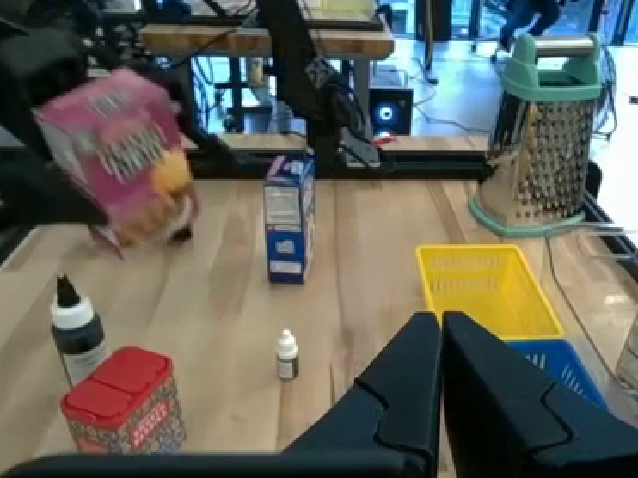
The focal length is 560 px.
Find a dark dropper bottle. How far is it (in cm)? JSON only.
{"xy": [67, 334], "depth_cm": 41.4}
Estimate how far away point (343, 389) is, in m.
0.490
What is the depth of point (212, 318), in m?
0.558
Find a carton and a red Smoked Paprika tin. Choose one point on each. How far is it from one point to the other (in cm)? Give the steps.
Carton: at (117, 153), depth ≈ 37.9 cm
Red Smoked Paprika tin: at (122, 404), depth ≈ 35.7 cm
Difference in the image plane ≈ 16.6 cm
Depth difference = 37.9 − 35.7 = 2.2 cm
Straight-line distance = √(difference in the image plane² + depth difference²) = √(16.6² + 2.2²) = 16.7 cm
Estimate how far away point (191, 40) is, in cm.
161.7
